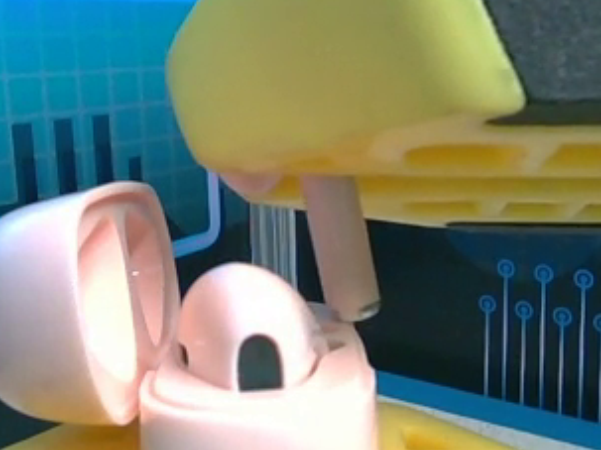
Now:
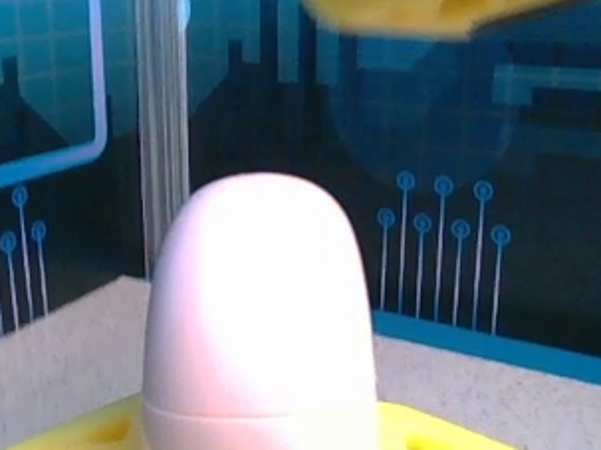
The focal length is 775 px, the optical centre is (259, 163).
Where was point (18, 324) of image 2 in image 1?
hidden
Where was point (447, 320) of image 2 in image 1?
[552, 407]
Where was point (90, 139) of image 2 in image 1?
[205, 229]
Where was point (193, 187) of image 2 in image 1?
[300, 272]
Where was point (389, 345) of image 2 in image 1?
[493, 432]
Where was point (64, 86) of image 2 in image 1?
[182, 180]
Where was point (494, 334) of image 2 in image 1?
out of view
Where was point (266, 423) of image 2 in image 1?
moved
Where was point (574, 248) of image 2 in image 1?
out of view
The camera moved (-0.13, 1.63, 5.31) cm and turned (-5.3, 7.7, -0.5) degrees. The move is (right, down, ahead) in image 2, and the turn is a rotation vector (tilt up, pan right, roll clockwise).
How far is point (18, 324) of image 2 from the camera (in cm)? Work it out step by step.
In image 1: hidden, so can't triangulate
Depth by eye ≈ 71.8 cm
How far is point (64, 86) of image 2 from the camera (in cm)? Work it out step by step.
In image 1: (182, 180)
Lens distortion: small
Corrected for the turn = (182, 180) rotated by (5.3, -7.7, 0.5) degrees = (75, 107)
Parallax in y = 107 − 86 = 21 px
Pixels from centre = 107 − 163 = -56 px
Depth = (focal length × move down − pixels from centre × move ahead) / parallax = (775 × 1.63 − (-56) × 5.31) / 21 = (1263.25 − (-297.36)) / 21 = 1560.61 / 21 = 74.3 cm
